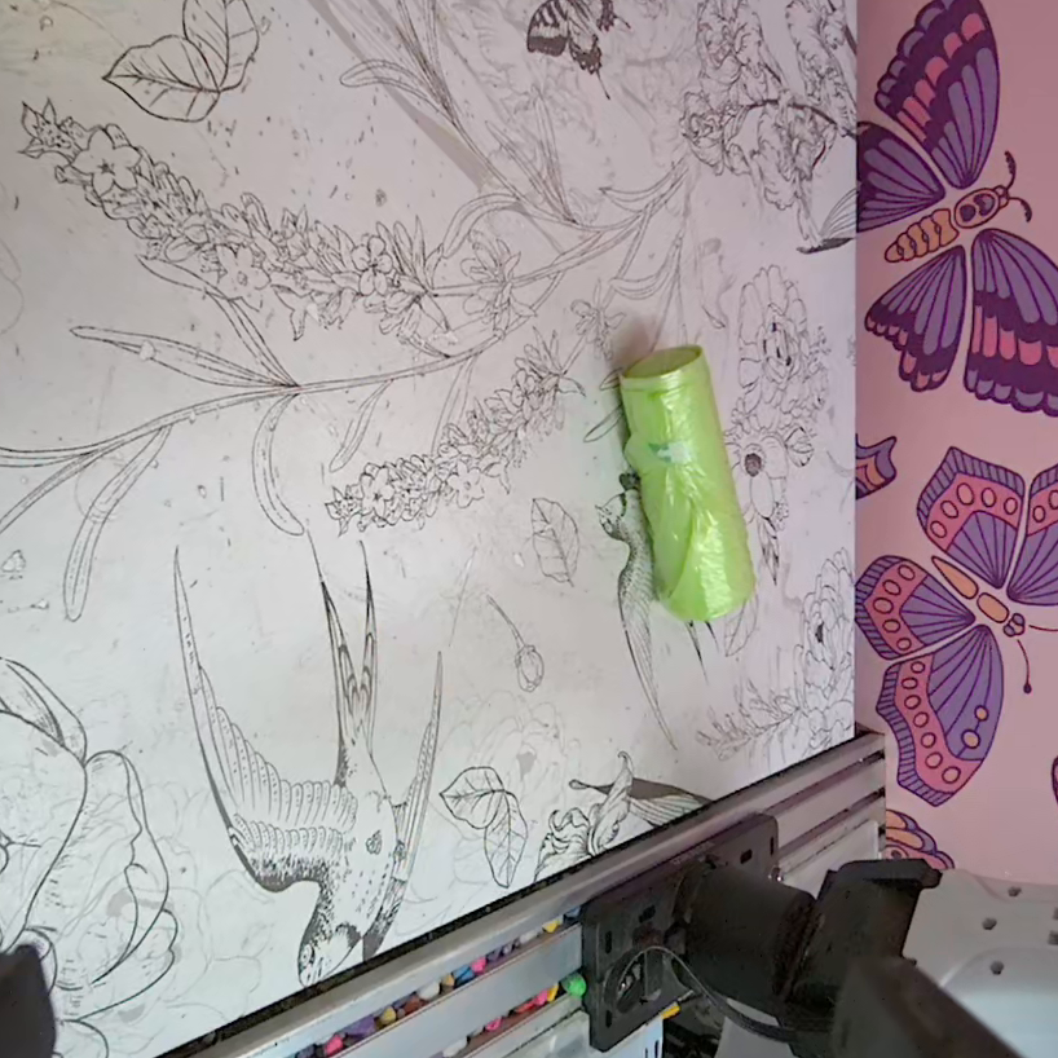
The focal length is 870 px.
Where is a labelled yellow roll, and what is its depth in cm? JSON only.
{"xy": [669, 397], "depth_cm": 43.6}
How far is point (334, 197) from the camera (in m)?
0.337
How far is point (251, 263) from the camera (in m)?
0.311
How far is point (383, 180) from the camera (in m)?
0.354
